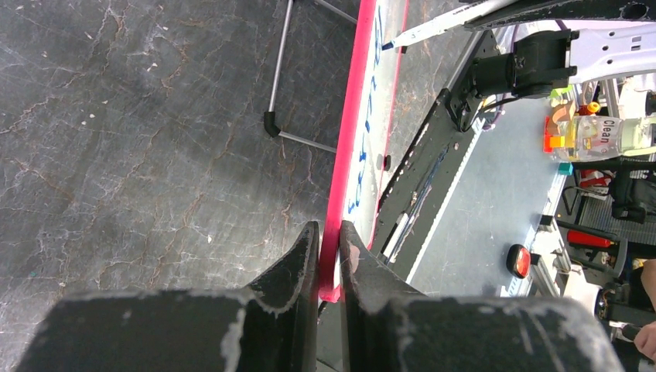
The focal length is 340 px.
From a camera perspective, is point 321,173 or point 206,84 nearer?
point 206,84

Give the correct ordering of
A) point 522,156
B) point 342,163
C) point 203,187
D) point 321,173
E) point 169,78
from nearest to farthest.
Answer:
point 342,163, point 169,78, point 203,187, point 321,173, point 522,156

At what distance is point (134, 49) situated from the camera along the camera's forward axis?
0.254m

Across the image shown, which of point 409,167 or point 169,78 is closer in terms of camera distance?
point 169,78

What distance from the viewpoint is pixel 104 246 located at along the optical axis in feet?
0.819

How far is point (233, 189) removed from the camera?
312 mm

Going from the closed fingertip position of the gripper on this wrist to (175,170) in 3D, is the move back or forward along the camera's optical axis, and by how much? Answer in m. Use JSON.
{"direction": "forward", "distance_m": 0.130}

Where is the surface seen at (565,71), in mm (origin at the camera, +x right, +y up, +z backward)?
(314, 155, -447)

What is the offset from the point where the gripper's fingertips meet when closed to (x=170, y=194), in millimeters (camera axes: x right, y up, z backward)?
(-133, 13, -128)

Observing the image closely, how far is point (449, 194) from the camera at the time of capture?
0.552 meters

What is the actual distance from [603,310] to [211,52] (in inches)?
45.47

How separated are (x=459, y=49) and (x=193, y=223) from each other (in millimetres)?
493

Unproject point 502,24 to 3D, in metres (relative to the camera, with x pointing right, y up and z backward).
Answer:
(0.099, 0.095, -0.195)

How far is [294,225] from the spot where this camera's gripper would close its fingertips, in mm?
214

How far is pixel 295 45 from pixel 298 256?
0.296 m

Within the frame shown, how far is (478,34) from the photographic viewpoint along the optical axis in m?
0.574

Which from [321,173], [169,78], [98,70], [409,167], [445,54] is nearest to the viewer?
[98,70]

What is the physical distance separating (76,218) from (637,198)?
4.806m

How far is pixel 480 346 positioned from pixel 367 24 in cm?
13.2

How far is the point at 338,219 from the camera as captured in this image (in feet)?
0.431

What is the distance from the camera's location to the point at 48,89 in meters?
0.224

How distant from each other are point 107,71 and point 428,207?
1.412 feet

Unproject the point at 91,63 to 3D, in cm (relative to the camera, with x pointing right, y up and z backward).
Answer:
(-17.3, 8.8, -23.8)

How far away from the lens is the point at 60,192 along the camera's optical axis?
0.231 meters

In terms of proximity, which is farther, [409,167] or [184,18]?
[409,167]

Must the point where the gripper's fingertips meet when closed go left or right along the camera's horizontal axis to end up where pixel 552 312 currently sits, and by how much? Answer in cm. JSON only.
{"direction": "right", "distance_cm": 2.5}

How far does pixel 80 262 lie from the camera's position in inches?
9.46
